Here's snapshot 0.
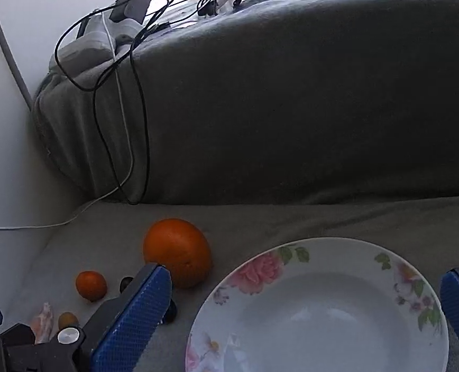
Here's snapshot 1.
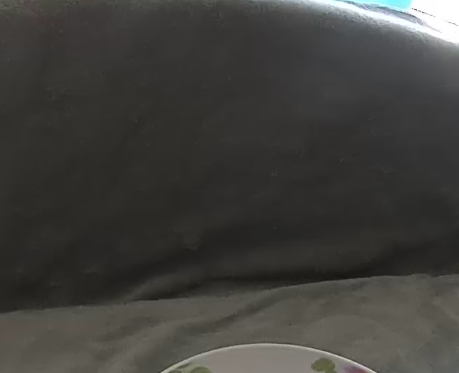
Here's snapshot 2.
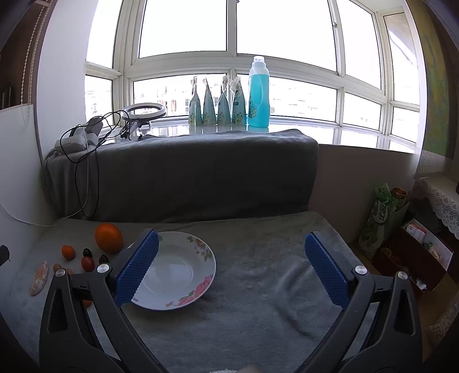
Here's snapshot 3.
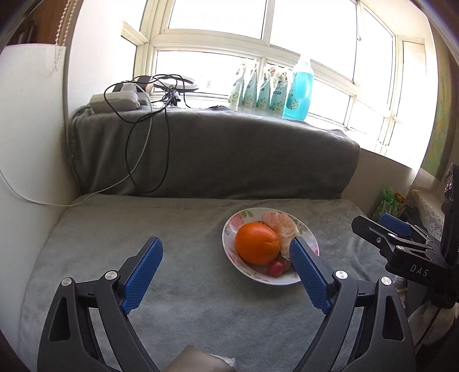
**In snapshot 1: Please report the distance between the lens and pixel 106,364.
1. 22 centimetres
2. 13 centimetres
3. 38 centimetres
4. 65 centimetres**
1.

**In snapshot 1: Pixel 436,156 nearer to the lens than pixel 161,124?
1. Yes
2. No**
2.

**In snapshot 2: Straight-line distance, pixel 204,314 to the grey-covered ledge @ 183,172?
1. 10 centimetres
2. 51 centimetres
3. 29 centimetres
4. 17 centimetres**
3.

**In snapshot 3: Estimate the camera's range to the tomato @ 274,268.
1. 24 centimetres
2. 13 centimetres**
1.

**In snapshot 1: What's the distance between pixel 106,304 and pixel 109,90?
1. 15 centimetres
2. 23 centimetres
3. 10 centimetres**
1.

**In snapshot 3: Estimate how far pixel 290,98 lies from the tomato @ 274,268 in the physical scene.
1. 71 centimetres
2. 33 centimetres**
1.

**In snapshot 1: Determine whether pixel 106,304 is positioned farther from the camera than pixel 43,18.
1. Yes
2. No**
1.

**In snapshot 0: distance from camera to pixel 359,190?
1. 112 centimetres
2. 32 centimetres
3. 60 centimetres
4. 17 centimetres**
2.

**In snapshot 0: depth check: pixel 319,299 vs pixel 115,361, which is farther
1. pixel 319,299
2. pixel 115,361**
1.

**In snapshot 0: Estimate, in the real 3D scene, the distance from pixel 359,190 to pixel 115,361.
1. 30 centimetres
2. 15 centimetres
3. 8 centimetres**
1.

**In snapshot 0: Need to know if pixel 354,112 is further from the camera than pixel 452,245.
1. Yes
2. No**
1.

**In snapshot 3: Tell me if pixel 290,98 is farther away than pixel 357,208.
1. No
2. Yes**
2.

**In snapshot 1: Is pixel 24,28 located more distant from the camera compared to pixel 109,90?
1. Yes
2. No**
2.

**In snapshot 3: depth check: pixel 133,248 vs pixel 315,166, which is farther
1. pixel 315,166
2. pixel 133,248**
1.

